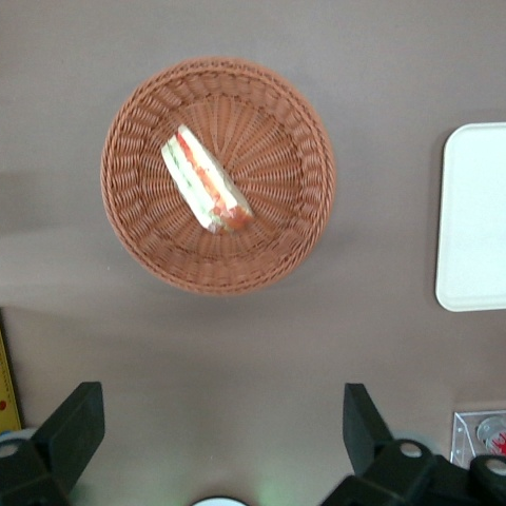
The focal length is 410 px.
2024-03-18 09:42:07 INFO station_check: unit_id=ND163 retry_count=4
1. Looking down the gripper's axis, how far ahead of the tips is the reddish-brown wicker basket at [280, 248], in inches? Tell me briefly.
16 inches.
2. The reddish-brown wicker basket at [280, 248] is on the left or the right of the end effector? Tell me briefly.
Right, no doubt.
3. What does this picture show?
A wrapped sandwich-like item lies in a round woven basket on a grey surface, with a white tray to the right and dark gripper fingers at the bottom.
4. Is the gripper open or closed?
Open
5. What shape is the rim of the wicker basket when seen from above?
Round
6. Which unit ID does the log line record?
The log line records the unit ID ND163.
